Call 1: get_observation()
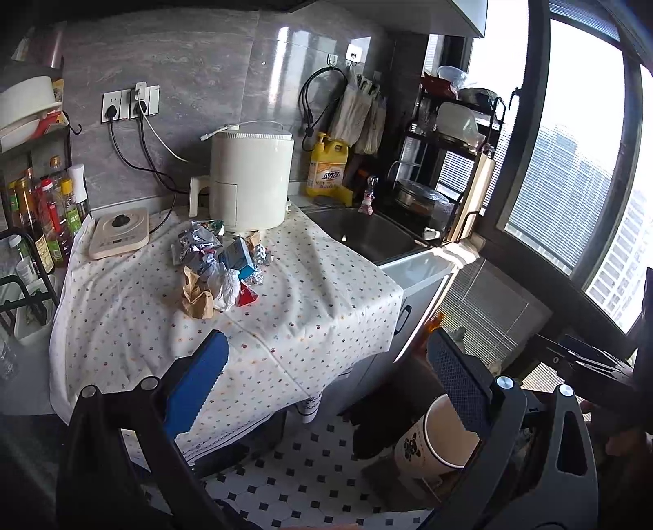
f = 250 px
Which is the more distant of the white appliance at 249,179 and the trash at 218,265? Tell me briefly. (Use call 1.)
The white appliance, it's more distant.
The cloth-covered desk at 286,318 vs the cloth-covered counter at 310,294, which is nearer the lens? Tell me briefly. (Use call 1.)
I'd say the cloth-covered desk.
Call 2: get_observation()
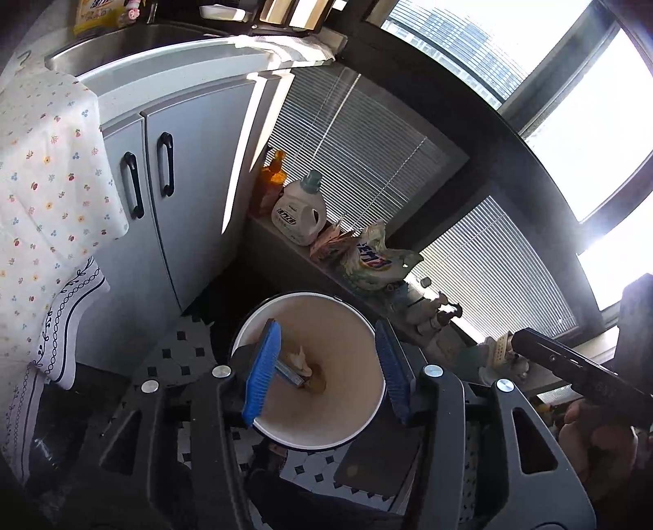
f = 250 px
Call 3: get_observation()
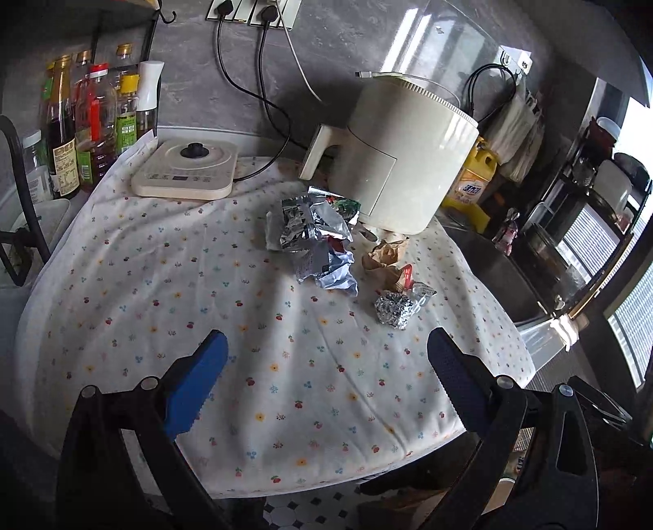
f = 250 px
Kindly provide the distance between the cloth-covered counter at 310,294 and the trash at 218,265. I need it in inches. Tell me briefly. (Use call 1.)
~7.2 inches
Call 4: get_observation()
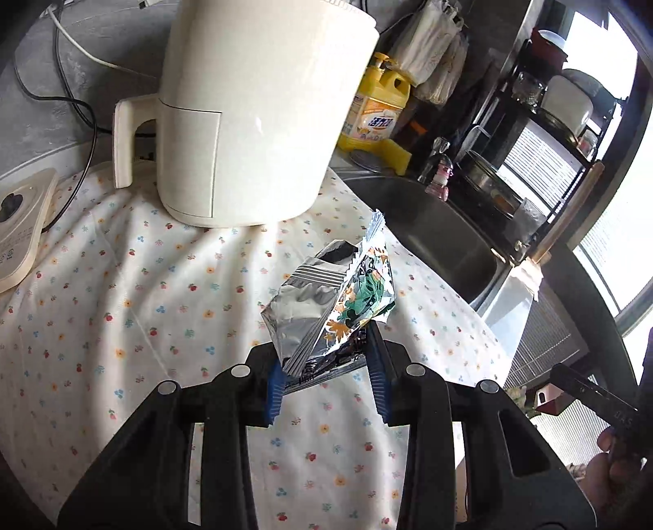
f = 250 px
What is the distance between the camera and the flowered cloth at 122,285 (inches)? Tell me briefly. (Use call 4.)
That's 6.7 inches.
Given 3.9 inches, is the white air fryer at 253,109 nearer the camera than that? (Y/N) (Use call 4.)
N
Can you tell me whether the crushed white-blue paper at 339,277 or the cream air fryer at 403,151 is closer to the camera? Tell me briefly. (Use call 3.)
The crushed white-blue paper is closer.
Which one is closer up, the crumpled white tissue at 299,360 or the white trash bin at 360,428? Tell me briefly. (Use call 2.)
The white trash bin is in front.
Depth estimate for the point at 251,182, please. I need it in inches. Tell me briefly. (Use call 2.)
I'd estimate 25.4 inches.
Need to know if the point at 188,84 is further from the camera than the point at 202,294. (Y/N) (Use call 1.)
Y
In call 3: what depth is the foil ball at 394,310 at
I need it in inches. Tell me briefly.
Around 10.6 inches.
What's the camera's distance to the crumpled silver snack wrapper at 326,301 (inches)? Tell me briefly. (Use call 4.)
3.1 inches, roughly.
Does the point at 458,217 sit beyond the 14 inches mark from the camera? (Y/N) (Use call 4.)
Y
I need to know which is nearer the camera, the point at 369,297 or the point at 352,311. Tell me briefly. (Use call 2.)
Looks like the point at 352,311.
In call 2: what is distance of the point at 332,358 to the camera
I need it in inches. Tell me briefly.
18.8 inches from the camera.
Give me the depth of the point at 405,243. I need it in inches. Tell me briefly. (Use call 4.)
Around 24.8 inches.
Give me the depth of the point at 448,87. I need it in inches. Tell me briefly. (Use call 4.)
About 19.0 inches from the camera.
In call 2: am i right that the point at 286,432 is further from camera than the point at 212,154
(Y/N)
N
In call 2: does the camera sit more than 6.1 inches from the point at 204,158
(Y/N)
Y
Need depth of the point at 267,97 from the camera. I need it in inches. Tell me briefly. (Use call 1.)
26.4 inches, roughly.
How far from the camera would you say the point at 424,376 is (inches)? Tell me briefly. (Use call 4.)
Approximately 2.7 inches.
